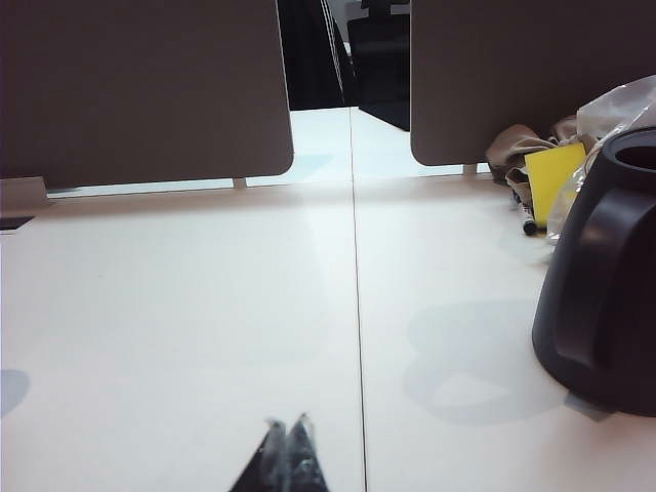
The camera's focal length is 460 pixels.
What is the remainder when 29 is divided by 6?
The remainder is 5

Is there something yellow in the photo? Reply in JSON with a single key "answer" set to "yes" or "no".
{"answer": "yes"}

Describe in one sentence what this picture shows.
A white tabletop with a seam down the middle, dark divider panels along the back, and a dark handled container on the right near a yellow item and some clear plastic.

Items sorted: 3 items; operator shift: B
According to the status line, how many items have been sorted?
3 items

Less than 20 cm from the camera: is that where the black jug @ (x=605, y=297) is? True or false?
false

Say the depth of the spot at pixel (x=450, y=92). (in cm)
Depth: 72.0 cm.

